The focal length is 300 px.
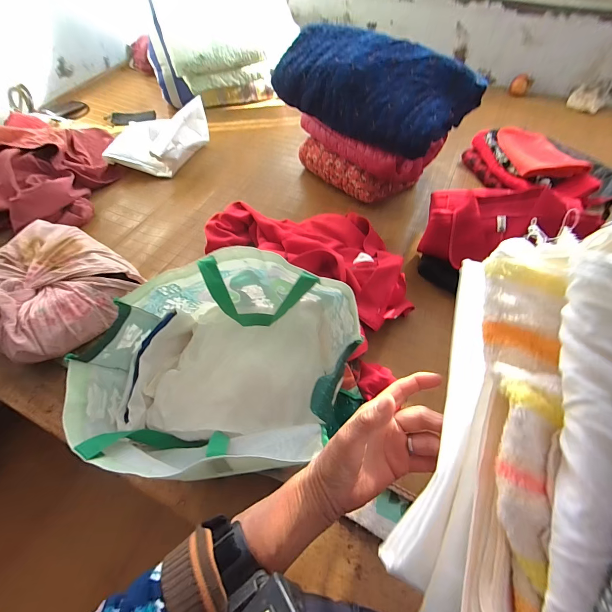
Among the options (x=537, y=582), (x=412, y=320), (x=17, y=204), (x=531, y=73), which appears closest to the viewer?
(x=537, y=582)

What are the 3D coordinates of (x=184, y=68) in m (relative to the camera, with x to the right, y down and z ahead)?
(-0.456, -0.889, 1.117)

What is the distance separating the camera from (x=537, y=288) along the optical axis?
22.0cm

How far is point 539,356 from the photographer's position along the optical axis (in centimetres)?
21.0

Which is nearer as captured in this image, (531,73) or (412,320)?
(412,320)

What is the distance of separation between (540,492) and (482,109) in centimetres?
153.4

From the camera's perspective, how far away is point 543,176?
0.85m

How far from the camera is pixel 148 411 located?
0.49m

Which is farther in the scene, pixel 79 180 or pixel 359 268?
pixel 79 180

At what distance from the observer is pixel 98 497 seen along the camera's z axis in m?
1.14

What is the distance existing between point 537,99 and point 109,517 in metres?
2.38

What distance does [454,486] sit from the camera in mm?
202

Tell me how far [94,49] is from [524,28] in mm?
1790

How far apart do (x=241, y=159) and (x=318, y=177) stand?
0.30 metres

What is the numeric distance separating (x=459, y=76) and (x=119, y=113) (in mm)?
1309

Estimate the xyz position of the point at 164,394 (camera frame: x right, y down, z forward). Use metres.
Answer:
(-0.234, 0.147, 0.493)

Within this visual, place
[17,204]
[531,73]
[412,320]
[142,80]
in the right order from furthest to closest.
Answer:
[142,80]
[531,73]
[17,204]
[412,320]

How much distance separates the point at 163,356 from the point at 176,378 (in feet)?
0.18

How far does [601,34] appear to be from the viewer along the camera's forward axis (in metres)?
1.09

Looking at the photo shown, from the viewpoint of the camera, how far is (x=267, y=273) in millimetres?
495

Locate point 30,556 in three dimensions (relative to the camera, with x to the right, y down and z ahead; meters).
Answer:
(-0.971, 0.882, 1.050)

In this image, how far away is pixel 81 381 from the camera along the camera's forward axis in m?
0.40

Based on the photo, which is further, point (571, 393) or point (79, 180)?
point (79, 180)
